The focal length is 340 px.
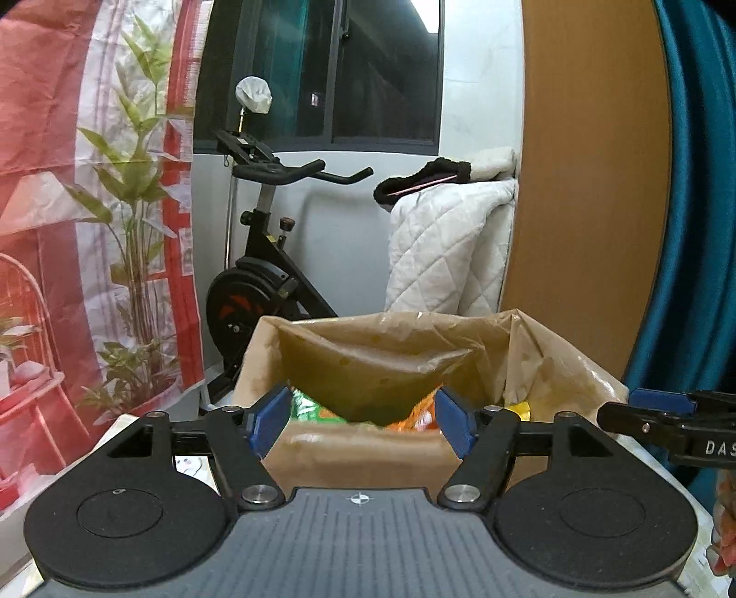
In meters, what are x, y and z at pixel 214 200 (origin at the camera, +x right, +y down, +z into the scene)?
(-0.683, -0.491, 1.400)

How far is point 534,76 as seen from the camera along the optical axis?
1.529 feet

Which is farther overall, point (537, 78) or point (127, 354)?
point (127, 354)

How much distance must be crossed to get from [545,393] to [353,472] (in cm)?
25.1

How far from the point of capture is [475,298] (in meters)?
0.811

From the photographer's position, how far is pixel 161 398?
91.8 centimetres

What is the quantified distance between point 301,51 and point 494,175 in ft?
4.129

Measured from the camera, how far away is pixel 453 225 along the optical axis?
75.1cm

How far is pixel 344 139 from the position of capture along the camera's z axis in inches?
54.08

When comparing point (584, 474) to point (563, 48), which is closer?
point (584, 474)

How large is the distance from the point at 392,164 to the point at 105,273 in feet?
3.309

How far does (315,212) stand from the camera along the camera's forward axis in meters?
1.387

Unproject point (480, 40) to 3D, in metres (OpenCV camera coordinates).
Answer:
(0.416, -0.966, 0.904)

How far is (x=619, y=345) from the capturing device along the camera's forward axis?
1.856 feet

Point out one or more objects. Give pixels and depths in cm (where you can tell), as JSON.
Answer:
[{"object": "brown plastic bag", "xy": [377, 363], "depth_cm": 36.9}, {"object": "red printed backdrop", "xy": [69, 183]}, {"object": "exercise bike", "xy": [267, 285], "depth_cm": 117.5}, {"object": "wooden panel", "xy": [588, 183], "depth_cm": 50.0}, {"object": "white quilted blanket", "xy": [451, 257], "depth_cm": 75.4}]

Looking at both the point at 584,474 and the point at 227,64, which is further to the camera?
the point at 227,64

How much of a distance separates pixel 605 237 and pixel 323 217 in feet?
3.580

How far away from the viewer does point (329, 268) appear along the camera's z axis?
56.51 inches
